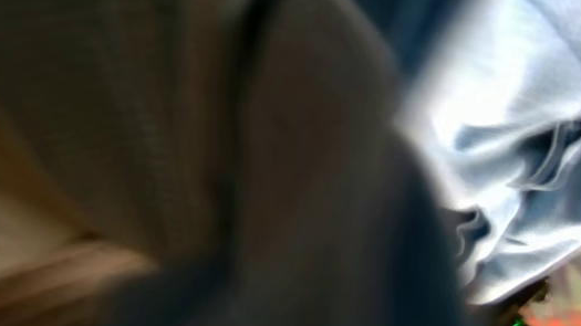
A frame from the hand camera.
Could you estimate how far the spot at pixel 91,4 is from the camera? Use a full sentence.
The distance between the lens and the spot at pixel 91,4 is 0.041 m.

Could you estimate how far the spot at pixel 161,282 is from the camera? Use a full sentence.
The distance between the lens and the spot at pixel 161,282 is 0.062 m.

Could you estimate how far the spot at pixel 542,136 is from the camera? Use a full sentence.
The distance between the lens and the spot at pixel 542,136 is 0.115 m.

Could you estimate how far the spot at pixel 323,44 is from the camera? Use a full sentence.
The distance between the lens and the spot at pixel 323,44 is 0.055 m.

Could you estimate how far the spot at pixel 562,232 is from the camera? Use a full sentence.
The distance between the lens and the spot at pixel 562,232 is 0.151 m.

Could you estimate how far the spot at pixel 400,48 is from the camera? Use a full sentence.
The distance between the lens and the spot at pixel 400,48 is 0.063 m.

